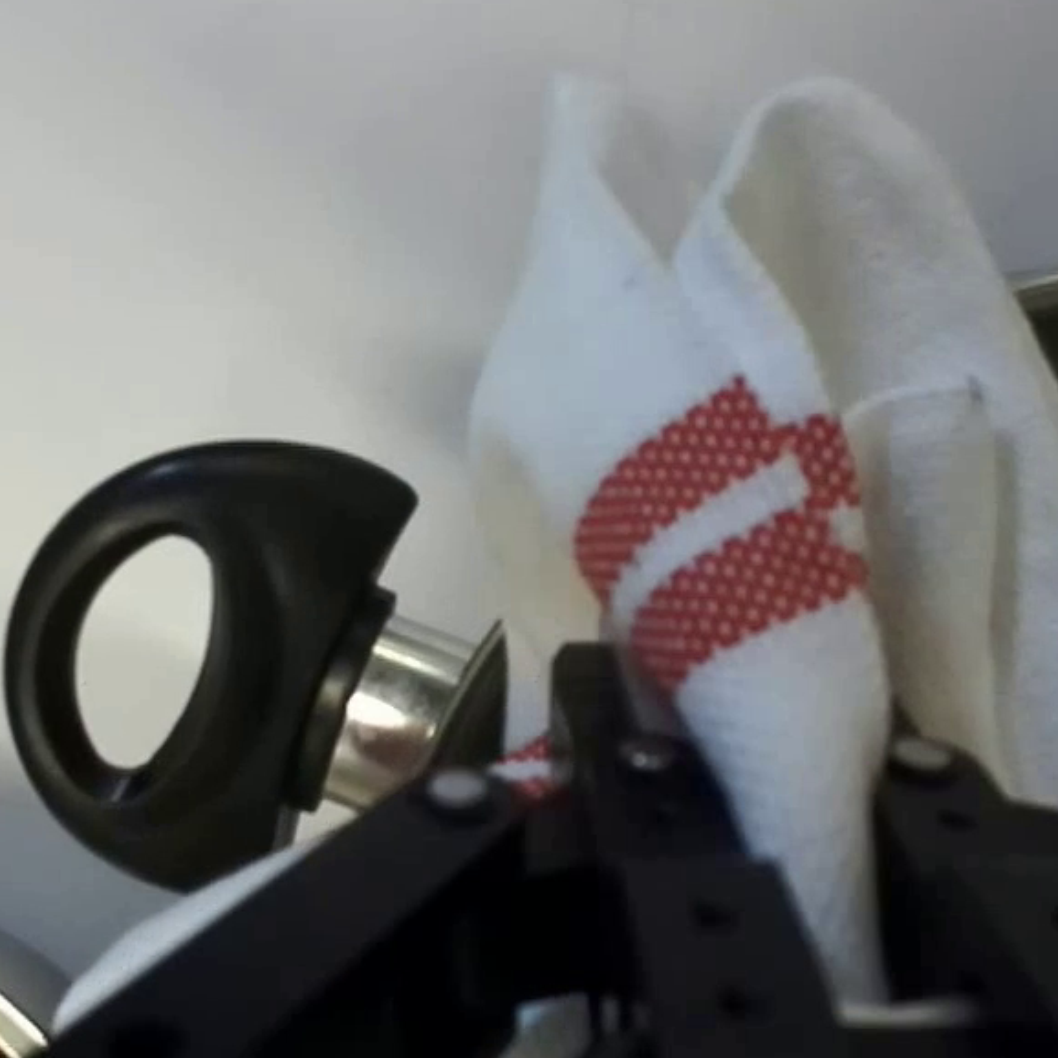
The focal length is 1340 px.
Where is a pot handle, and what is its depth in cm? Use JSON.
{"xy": [293, 511], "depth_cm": 21.8}
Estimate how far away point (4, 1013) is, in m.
0.28
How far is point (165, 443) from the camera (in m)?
0.33
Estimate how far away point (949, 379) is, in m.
0.15
